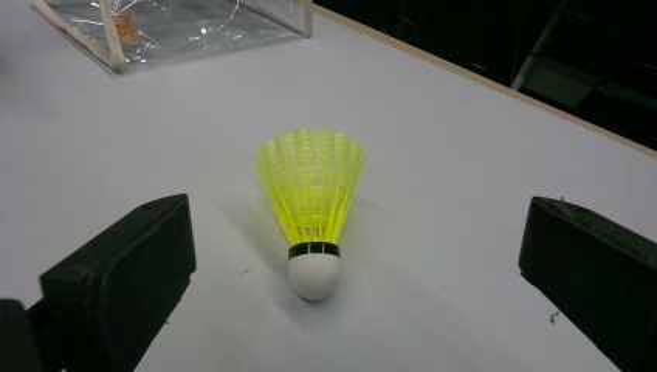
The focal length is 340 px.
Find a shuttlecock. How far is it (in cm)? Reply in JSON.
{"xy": [309, 161], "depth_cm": 17.6}
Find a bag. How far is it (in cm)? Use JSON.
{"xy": [130, 31], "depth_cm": 31.9}
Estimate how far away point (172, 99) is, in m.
0.29
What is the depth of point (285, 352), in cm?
15.0
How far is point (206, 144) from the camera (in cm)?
25.1
